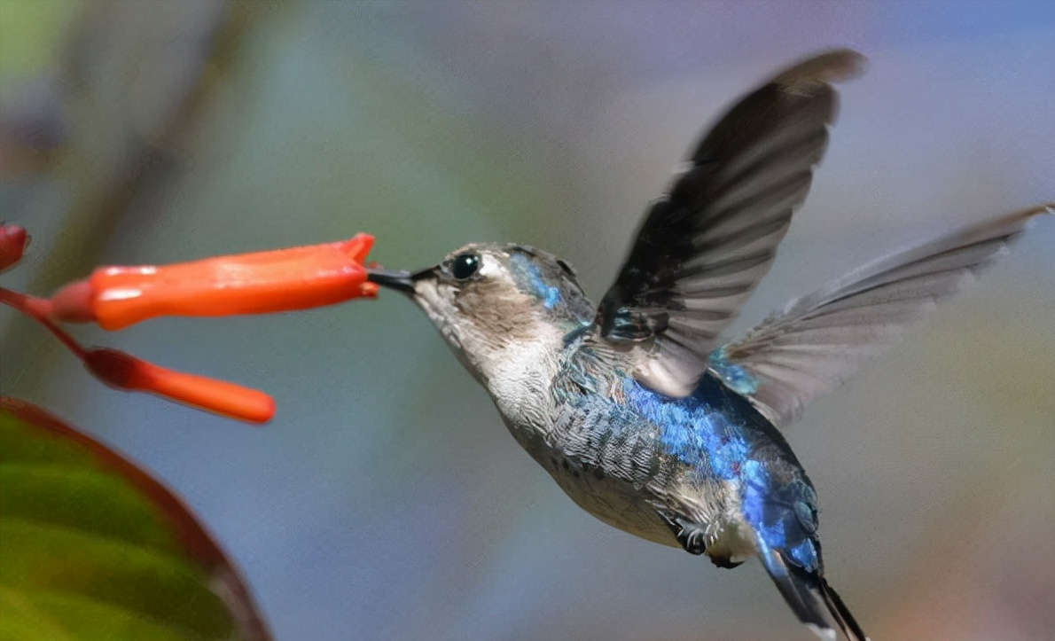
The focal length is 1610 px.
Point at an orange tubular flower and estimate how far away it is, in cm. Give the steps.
Position in the image: (220, 285)
Endpoints: (51, 304), (365, 269)
Span in pixels = sqrt((365 - 51)^2 + (304 - 269)^2) = 316 px
Actual span: about 2.5 cm
Depth = focal length * actual span / span in pixels = 1610 * 2.5 / 316 = 12.7 cm
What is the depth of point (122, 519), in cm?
13.8
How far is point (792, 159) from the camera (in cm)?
13.5
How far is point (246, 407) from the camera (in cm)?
13.0
